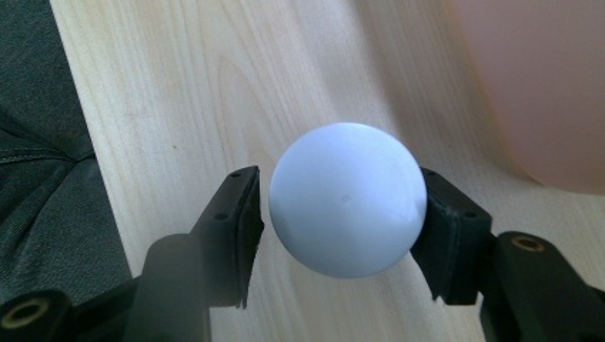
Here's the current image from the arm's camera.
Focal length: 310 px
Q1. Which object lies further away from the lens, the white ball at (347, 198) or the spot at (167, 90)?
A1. For the white ball at (347, 198) versus the spot at (167, 90), the deeper object is the spot at (167, 90).

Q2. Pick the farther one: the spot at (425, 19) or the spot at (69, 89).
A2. Looking at the spot at (425, 19) and the spot at (69, 89), the one further back is the spot at (69, 89).

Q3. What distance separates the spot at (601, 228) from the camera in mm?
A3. The camera is separated from the spot at (601, 228) by 126 millimeters.

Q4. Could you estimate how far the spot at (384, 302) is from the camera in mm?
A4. From the lens, the spot at (384, 302) is about 133 millimeters away.

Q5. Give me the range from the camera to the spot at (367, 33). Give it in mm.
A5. The spot at (367, 33) lies at roughly 134 millimeters from the camera.

